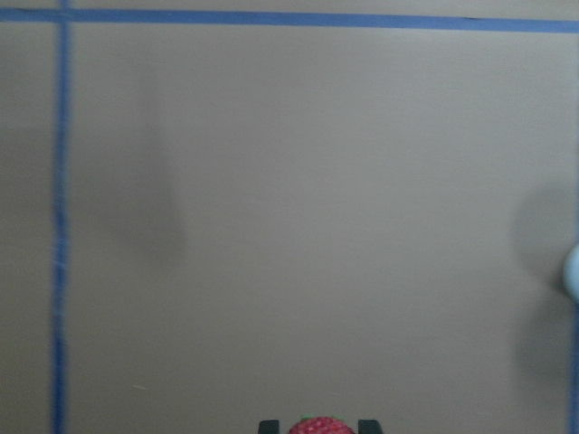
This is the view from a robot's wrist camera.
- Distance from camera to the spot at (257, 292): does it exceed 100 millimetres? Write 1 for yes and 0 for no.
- 1
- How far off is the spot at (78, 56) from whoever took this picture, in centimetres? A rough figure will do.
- About 30 centimetres from the camera.
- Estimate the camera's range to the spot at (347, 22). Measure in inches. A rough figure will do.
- Roughly 12 inches from the viewpoint.
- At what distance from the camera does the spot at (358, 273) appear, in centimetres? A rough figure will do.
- I'd estimate 32 centimetres.
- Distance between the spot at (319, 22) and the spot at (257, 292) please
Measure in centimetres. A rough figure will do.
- ~21 centimetres
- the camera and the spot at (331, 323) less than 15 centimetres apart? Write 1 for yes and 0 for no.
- 0
